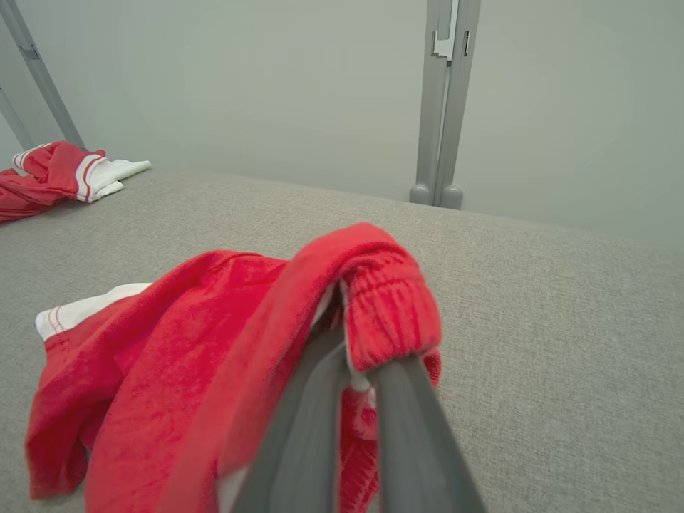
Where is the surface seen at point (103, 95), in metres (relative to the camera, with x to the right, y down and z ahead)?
(-0.564, -0.382, 0.819)

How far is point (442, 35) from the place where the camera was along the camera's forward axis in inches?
20.20

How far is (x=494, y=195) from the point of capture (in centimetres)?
63.4

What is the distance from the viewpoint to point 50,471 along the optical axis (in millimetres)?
172

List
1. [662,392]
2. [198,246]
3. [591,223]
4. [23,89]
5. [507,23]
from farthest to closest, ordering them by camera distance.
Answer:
[23,89], [591,223], [507,23], [198,246], [662,392]

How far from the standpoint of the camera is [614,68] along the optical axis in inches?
18.06

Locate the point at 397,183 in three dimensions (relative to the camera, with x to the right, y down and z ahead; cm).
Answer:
(11.0, -14.3, 68.3)

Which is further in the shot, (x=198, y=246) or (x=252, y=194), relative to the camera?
(x=252, y=194)

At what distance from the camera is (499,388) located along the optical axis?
0.691 ft

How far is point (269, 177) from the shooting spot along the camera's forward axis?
0.784 m

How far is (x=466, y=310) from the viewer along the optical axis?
258mm

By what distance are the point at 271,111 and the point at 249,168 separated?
6.16 inches

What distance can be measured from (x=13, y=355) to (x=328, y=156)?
569 mm

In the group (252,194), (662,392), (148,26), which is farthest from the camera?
(148,26)

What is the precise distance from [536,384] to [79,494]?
266 millimetres

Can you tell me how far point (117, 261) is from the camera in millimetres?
326

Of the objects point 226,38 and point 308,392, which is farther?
point 226,38

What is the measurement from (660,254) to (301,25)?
58.1 cm

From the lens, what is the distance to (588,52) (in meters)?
0.461

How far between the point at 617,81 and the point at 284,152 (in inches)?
22.34

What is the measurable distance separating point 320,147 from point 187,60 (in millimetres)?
314

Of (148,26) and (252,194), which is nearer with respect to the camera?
(252,194)

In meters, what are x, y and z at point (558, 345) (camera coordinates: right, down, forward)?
(0.145, 0.060, 0.232)
